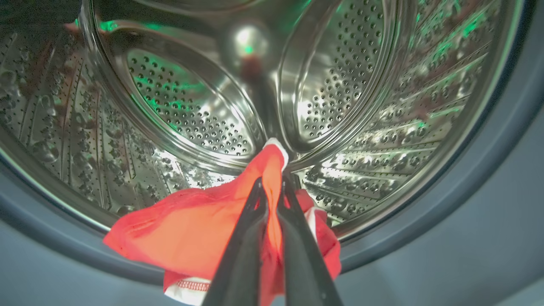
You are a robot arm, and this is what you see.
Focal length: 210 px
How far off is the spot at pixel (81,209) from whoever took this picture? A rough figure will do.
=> 7 inches
